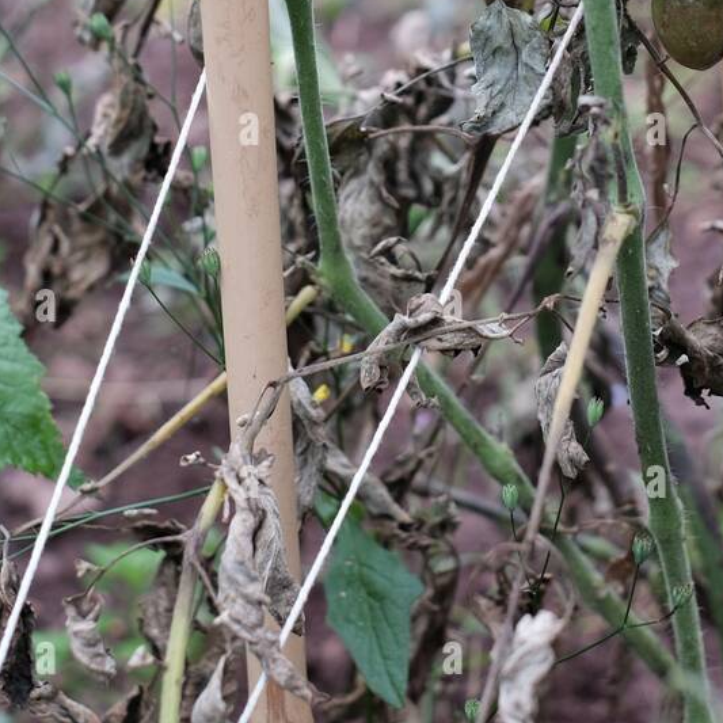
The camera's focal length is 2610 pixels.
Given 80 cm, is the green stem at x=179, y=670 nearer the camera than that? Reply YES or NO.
YES

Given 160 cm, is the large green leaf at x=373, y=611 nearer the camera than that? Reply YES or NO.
YES

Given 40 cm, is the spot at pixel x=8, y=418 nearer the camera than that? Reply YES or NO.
NO

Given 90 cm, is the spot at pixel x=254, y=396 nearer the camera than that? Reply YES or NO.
YES

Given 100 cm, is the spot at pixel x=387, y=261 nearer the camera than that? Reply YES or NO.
YES

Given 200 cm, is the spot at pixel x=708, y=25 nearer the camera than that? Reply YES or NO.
YES

